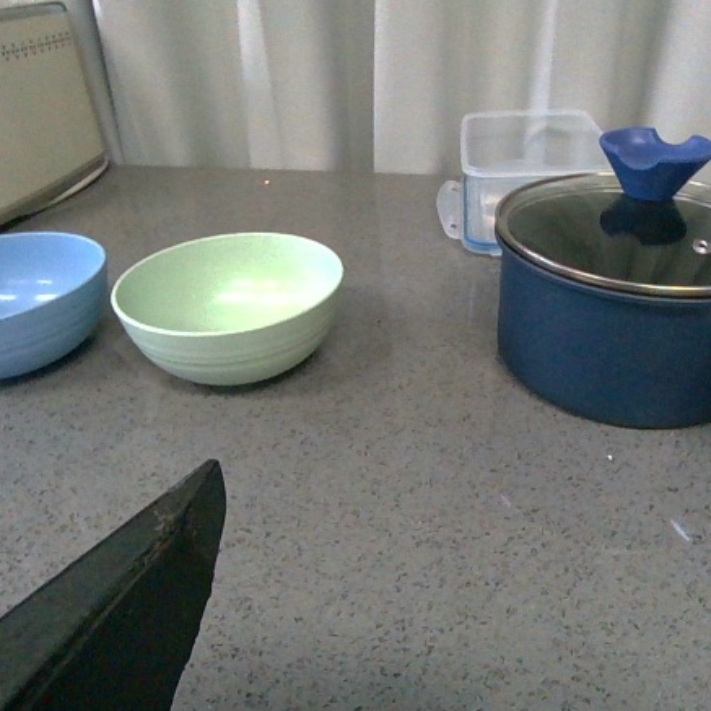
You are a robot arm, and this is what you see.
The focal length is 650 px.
Horizontally, is the green bowl seen at (x=228, y=303) to the left or right of the gripper in the frame? Answer: Left.
In the photo, is the green bowl seen at (x=228, y=303) right or left of the dark blue lidded pot seen at (x=646, y=316)? Answer: Left.
